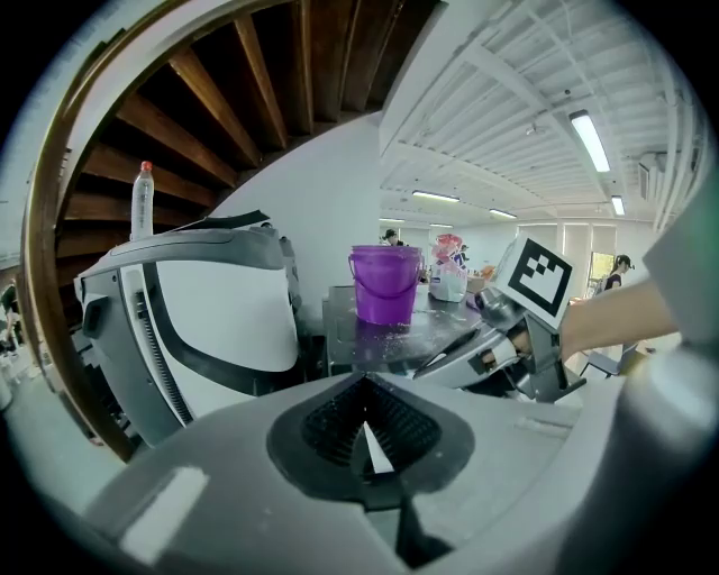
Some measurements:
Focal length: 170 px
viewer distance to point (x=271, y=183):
1.23 m.
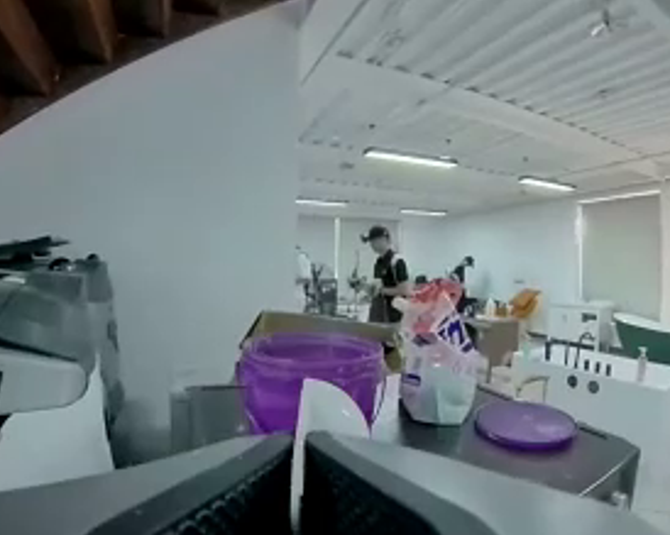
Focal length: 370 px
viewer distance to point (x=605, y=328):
4.60 m.
